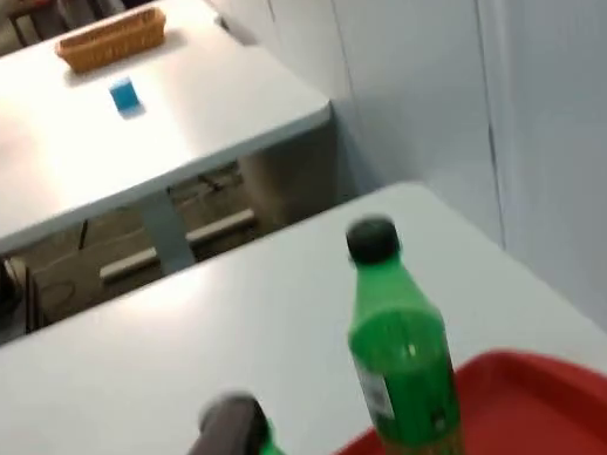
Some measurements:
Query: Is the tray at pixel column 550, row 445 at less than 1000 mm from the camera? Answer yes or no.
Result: yes
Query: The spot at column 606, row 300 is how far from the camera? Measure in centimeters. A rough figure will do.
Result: 61 cm
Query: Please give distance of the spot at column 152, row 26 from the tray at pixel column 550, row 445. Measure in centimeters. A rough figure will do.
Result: 159 cm
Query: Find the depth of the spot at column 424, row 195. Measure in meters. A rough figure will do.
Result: 0.93 m
